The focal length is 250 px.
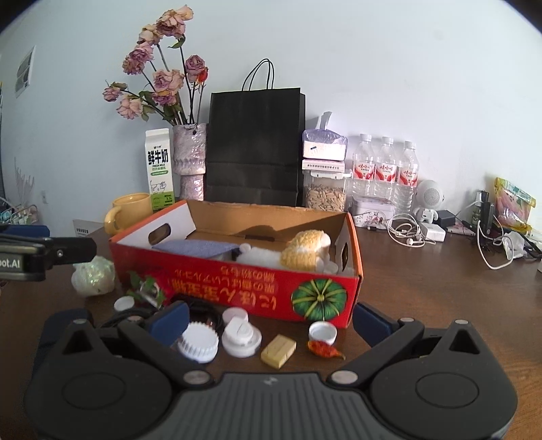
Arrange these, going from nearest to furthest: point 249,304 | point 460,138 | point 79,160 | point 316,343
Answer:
point 316,343 < point 249,304 < point 460,138 < point 79,160

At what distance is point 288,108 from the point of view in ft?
1.778

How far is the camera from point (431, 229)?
51.6cm

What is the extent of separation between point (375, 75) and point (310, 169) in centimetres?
35.7

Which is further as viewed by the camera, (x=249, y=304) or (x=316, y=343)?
(x=249, y=304)

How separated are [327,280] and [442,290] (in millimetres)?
240

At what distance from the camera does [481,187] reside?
560 mm

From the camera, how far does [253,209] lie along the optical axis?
0.475m

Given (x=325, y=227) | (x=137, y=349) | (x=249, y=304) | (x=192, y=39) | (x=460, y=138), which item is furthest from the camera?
(x=192, y=39)

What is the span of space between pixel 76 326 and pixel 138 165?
37.80 inches

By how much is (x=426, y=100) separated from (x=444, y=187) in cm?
25.7

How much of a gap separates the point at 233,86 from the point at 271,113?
8.13 inches

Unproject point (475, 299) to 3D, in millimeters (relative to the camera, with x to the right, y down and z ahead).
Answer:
(331, 89, 305)

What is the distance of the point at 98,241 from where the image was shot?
18.54 inches

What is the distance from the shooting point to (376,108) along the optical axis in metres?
0.576

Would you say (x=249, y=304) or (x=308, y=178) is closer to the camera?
(x=249, y=304)

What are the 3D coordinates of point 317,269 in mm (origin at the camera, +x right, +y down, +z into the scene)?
(56, 30, 299)

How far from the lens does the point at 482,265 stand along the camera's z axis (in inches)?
15.98

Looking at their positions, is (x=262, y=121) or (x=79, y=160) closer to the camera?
(x=262, y=121)

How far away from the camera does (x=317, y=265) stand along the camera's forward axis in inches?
11.80

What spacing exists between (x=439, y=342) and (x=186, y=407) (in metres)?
0.076

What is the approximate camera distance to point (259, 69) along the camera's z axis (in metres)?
0.601

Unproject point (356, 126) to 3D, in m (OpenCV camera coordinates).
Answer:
(0.234, -0.325, 0.610)
